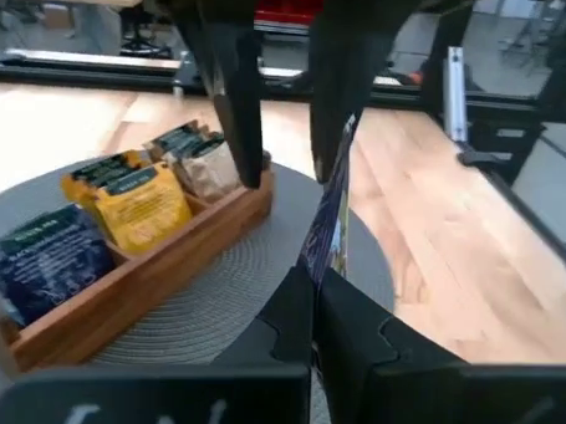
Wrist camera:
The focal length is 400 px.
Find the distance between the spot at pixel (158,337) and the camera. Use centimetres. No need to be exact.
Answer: 27 centimetres.
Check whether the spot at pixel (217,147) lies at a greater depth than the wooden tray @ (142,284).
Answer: Yes.
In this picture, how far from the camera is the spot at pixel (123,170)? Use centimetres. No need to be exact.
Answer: 30 centimetres.
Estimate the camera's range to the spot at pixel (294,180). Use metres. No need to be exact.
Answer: 0.45 metres.
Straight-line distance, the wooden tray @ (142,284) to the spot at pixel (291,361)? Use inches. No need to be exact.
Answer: 9 inches.
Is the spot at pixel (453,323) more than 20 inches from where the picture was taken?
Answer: No.
